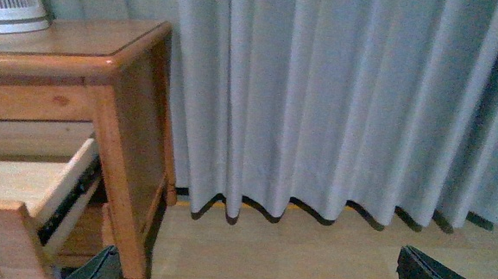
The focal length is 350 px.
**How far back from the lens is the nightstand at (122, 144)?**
The camera's distance to the nightstand at (122, 144) comes out to 19.6 inches.

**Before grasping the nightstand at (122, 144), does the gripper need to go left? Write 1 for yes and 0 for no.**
1

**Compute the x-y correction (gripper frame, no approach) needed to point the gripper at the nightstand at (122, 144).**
The in-plane displacement from the gripper axis to the nightstand at (122, 144) amounts to 6.5 inches left and 5.2 inches down.

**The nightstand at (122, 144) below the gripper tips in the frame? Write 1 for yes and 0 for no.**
0.

